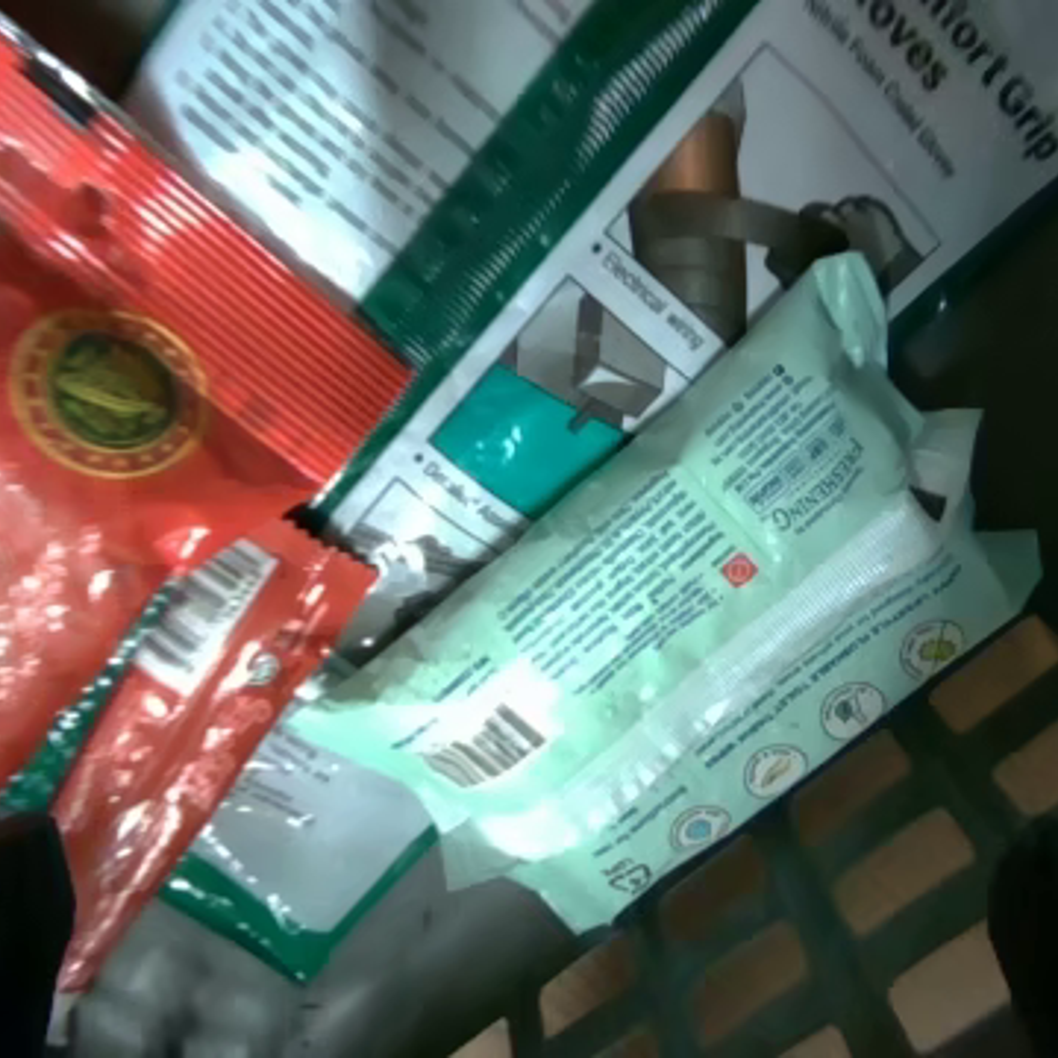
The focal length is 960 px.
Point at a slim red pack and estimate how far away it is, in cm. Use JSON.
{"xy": [239, 642], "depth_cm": 18.0}
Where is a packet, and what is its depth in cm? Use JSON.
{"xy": [742, 592], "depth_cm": 17.0}
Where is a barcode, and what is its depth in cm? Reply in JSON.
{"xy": [474, 759], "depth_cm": 18.1}
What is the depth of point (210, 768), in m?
0.192
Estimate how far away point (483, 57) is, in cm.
15.2
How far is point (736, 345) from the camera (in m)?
0.167
